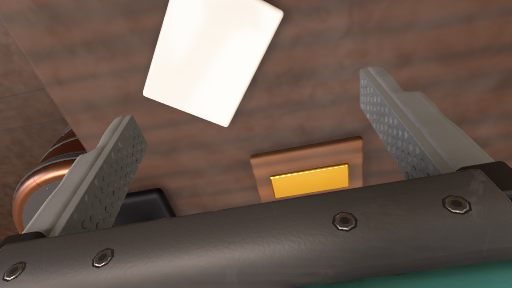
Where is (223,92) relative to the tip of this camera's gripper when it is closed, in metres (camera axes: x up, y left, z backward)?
(0.038, 0.030, -0.174)

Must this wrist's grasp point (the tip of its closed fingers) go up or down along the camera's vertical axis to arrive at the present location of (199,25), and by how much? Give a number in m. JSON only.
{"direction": "up", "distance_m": 0.094}

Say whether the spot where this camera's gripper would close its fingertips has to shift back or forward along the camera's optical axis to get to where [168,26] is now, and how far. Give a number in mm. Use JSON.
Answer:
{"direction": "forward", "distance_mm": 133}

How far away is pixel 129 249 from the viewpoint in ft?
0.211

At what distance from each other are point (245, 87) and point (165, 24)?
0.321 ft

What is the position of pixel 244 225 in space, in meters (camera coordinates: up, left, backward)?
(-0.017, 0.002, -0.063)

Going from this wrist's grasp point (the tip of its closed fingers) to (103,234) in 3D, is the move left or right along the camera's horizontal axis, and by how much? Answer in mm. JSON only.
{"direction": "left", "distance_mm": 30}

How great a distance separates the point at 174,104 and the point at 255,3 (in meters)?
0.135

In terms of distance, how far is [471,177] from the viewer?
0.061 m

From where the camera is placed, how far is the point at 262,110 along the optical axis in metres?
0.348

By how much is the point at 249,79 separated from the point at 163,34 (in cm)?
9.4

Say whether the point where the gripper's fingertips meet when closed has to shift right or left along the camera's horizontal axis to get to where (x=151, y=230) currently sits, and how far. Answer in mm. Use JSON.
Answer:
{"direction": "left", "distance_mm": 18}

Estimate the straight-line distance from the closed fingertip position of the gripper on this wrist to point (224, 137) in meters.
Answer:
0.220

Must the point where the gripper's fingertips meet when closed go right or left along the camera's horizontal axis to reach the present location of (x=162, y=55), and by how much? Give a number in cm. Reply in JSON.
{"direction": "left", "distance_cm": 8.8}

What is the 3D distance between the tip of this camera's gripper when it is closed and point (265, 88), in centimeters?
18.7

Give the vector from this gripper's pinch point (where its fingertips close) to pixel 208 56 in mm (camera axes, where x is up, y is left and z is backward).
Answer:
(70, 42, -151)

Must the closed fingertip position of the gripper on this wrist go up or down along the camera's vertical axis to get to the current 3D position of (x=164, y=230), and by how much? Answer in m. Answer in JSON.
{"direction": "down", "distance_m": 0.036}

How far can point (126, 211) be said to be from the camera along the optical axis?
414 mm

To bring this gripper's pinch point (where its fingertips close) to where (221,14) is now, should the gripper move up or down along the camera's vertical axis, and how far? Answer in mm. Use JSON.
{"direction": "up", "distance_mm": 102}

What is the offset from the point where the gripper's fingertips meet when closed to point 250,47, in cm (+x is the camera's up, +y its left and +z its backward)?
(7.8, 0.1, -14.6)
